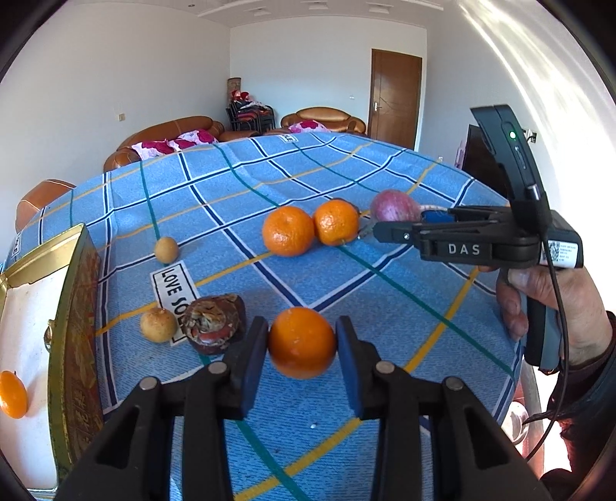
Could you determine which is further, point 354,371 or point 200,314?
point 200,314

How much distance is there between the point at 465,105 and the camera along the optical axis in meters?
1.761

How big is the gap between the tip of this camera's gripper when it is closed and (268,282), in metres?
0.071

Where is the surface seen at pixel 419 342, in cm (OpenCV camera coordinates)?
(8.3, 5.5, 14.5)

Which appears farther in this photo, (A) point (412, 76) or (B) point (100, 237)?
(A) point (412, 76)

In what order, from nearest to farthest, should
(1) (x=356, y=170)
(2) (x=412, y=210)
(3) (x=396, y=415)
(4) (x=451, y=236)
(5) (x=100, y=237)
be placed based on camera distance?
(3) (x=396, y=415), (4) (x=451, y=236), (2) (x=412, y=210), (5) (x=100, y=237), (1) (x=356, y=170)

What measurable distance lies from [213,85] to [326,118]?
6.657ft

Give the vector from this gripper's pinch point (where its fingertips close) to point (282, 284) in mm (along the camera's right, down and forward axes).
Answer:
(-15, -18, 61)

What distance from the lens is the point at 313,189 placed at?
0.351 m

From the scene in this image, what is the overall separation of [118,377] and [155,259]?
13.5 centimetres

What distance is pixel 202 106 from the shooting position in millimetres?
2901

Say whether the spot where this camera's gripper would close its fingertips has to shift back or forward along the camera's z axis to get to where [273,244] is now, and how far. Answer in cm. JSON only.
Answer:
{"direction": "forward", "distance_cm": 7.3}

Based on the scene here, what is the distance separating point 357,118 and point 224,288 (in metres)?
3.943

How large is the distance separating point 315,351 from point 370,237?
17.2 cm

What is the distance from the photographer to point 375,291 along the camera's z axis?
0.185m

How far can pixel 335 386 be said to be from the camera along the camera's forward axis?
12.4 cm

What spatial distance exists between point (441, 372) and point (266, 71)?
4704 mm

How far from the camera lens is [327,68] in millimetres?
2962

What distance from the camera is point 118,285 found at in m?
0.182

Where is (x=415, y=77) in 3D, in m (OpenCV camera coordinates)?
(1.961, -3.189, 2.730)

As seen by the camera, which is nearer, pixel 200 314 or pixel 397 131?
pixel 200 314

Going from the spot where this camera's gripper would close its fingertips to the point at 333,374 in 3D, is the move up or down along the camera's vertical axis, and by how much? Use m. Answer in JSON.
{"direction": "down", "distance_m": 0.032}

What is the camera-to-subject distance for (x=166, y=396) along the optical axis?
64 mm

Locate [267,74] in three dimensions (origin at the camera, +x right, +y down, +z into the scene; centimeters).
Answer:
(-60.9, -339.2, 319.2)

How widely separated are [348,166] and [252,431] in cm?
43.3

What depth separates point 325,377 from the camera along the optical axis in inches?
5.07

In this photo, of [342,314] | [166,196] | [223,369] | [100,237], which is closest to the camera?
[223,369]
